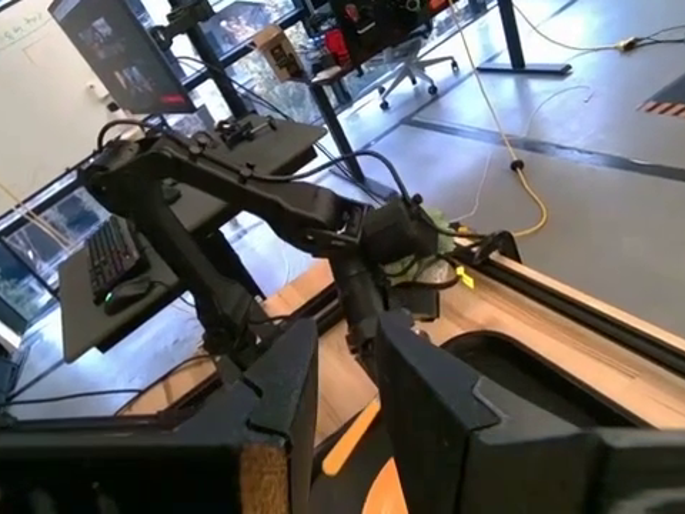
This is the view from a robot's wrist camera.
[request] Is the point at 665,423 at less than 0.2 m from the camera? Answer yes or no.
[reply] no
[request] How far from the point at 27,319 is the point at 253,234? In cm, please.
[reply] 188.0 cm
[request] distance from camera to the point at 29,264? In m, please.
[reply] 2.963 m
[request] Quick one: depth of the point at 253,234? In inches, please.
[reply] 117.0 in
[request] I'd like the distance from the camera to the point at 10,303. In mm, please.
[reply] 3170 mm
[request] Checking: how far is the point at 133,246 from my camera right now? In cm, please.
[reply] 113.7 cm
